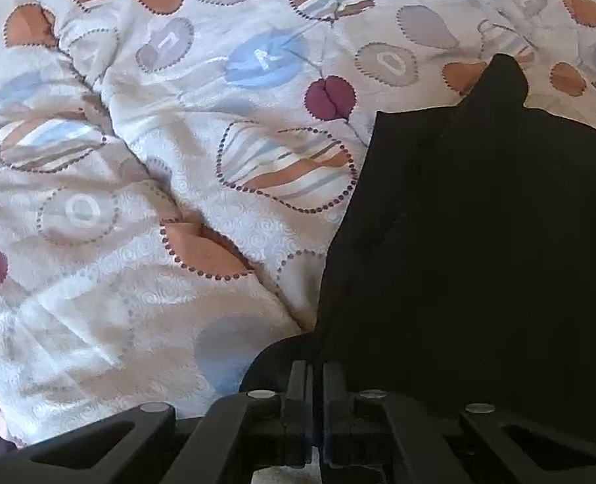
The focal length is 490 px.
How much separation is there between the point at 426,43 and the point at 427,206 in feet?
0.645

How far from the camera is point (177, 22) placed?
1.239ft

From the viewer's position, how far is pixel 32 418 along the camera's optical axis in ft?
0.569

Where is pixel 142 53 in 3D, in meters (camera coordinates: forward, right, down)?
(0.371, -0.128, -0.155)

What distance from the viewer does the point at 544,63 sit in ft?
1.415

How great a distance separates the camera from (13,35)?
365 millimetres

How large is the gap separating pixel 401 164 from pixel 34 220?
0.206m

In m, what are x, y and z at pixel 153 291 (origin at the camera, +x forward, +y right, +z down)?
(0.221, -0.067, 0.023)

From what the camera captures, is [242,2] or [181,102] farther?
[242,2]

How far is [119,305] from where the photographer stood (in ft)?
0.696

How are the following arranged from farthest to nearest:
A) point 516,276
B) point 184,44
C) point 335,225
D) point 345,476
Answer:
point 184,44 → point 335,225 → point 516,276 → point 345,476

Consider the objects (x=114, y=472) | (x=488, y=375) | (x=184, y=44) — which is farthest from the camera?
(x=184, y=44)

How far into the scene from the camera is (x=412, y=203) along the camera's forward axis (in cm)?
24.2

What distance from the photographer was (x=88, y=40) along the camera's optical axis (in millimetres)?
376

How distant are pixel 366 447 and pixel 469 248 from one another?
5.95 inches

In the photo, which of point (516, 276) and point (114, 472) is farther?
point (516, 276)

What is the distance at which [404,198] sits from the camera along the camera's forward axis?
0.247 meters

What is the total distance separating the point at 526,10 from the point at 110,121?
0.450 m

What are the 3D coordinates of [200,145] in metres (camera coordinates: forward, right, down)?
(0.299, -0.061, -0.060)

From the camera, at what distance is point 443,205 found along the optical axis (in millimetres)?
242

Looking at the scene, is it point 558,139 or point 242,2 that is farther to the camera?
point 242,2

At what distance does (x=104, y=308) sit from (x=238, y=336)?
6.3 cm

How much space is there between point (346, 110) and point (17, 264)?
223mm
